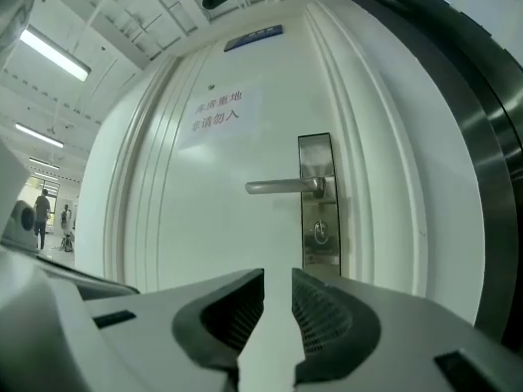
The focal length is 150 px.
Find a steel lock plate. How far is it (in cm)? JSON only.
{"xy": [318, 207], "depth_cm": 27.2}
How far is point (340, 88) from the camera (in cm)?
28.6
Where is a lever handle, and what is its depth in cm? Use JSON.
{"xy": [283, 187], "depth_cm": 25.6}
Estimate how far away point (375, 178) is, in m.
0.222
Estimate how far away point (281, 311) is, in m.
0.249
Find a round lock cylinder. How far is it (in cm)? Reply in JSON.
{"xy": [320, 231], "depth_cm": 26.2}
